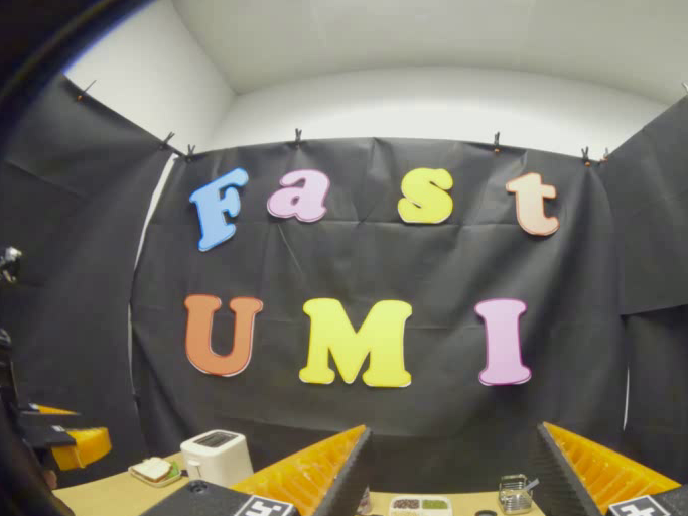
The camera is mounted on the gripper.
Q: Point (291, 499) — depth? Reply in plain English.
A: From where the picture was taken, point (291, 499) is about 7.9 centimetres away.
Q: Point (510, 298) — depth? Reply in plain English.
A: From where the picture was taken, point (510, 298) is about 90.2 centimetres away.
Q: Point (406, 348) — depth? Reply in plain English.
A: From where the picture was taken, point (406, 348) is about 95.2 centimetres away.
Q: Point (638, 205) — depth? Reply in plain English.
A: From where the picture was taken, point (638, 205) is about 72.3 centimetres away.
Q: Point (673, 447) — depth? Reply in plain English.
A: From where the picture was taken, point (673, 447) is about 34.2 centimetres away.
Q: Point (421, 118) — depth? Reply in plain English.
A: From where the picture was taken, point (421, 118) is about 164.2 centimetres away.
